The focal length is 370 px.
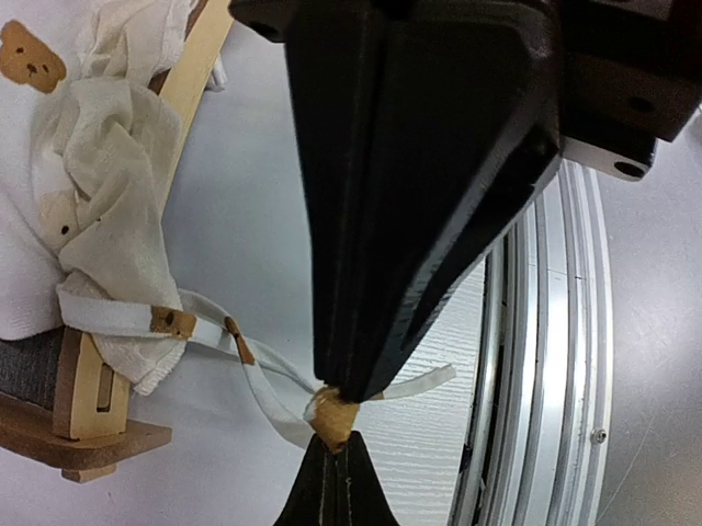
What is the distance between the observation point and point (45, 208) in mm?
112

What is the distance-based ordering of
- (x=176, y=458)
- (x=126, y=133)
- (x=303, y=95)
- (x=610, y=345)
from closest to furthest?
(x=303, y=95), (x=126, y=133), (x=176, y=458), (x=610, y=345)

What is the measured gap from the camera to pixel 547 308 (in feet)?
0.79

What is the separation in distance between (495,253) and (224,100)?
0.826 feet

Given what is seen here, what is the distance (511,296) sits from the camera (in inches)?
9.83

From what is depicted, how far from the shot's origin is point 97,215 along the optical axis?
0.12m

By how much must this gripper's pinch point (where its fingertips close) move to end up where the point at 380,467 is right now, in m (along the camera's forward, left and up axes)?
(0.109, -0.024, -0.076)

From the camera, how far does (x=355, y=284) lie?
6.7 cm

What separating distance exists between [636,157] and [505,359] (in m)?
0.20

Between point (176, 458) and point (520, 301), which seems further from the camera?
point (520, 301)

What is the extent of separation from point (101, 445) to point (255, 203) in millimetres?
184

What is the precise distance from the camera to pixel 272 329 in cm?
22.6

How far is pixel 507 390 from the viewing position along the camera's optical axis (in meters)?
0.22

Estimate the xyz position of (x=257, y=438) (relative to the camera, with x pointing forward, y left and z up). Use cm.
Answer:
(20.1, 5.0, -10.9)

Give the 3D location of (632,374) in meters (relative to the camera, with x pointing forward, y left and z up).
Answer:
(0.227, -0.236, -0.095)

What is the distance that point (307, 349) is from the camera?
224 mm

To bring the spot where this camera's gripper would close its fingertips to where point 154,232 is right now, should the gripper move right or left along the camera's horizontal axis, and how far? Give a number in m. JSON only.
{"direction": "left", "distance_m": 0.072}

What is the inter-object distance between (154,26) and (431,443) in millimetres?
291

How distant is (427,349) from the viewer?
0.23 metres

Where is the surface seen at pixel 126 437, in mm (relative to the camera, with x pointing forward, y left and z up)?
(139, 99, -84)

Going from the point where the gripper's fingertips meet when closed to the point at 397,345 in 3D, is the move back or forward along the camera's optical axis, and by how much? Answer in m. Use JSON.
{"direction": "back", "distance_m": 0.019}

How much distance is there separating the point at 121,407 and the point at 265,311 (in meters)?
0.11

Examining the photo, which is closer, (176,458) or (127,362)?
(127,362)

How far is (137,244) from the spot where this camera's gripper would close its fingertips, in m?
0.10

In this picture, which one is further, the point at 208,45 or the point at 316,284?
the point at 208,45

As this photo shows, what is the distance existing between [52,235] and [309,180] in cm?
11.8

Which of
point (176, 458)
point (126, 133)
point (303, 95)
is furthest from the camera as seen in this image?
point (176, 458)
